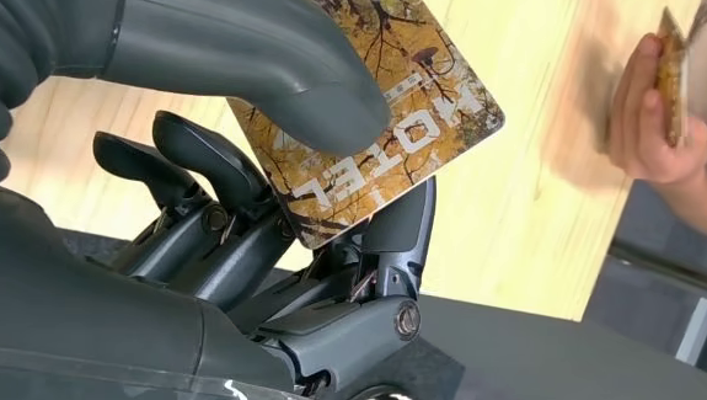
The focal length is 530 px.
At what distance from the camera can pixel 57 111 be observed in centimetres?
20.6

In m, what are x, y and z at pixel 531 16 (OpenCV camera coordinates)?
(0.119, -0.123, 0.350)

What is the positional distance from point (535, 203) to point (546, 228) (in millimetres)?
31

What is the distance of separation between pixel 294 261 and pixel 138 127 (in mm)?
110

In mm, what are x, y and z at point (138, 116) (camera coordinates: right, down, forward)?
(-90, -35, 224)

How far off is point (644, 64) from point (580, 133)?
0.235ft

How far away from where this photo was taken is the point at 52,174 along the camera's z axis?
0.214 metres

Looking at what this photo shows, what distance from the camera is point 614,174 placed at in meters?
0.469

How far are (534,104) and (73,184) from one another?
298mm

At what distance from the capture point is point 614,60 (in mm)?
425

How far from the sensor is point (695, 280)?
1101 mm

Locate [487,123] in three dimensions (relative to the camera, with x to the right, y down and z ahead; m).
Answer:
(0.033, -0.019, 0.128)

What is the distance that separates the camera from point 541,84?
1.233 ft

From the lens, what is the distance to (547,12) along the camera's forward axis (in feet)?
1.179

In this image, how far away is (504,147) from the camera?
1.213 feet

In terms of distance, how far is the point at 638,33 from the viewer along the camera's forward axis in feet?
1.429
